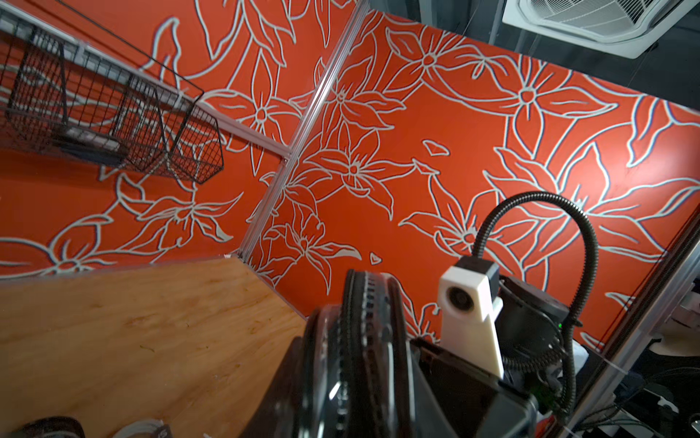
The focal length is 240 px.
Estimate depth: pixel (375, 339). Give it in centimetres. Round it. 7 cm
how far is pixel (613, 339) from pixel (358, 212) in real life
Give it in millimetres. 688 mm
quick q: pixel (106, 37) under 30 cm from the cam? nope
